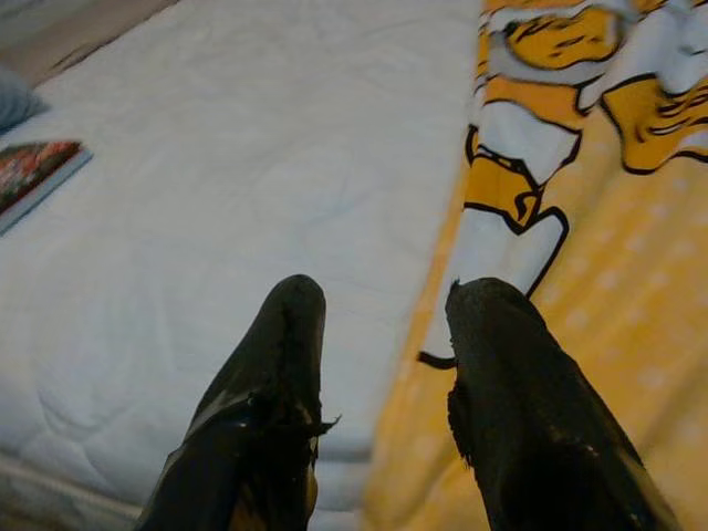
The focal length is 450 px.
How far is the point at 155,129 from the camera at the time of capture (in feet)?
1.750

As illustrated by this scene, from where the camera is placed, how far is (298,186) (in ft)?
1.269

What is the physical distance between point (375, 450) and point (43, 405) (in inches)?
9.56

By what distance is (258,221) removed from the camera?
365 millimetres

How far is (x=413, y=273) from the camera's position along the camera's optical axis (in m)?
0.287

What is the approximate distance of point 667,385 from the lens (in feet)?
0.615

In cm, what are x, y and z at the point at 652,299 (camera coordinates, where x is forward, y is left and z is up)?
(21.4, -14.3, -1.8)

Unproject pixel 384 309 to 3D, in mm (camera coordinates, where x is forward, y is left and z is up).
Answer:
(274, -18, -29)

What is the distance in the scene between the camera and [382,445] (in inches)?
8.25

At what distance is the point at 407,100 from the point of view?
445 mm

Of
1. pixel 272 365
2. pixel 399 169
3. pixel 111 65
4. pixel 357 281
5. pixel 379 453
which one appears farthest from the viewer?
pixel 111 65

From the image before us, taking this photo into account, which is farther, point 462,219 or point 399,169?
point 399,169

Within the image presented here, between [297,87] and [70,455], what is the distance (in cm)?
42.6

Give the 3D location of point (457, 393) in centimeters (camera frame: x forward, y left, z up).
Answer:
(9.1, -2.1, -2.7)

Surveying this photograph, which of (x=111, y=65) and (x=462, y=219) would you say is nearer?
(x=462, y=219)

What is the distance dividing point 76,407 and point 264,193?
21.2cm

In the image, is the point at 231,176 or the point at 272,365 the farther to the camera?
the point at 231,176

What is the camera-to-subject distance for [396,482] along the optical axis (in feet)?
0.651

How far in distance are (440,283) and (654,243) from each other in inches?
4.42

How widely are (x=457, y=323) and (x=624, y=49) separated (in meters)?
0.407

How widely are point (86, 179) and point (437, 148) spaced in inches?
14.70

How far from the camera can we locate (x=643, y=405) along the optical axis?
0.186 meters

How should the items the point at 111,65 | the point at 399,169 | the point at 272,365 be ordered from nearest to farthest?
the point at 272,365 → the point at 399,169 → the point at 111,65
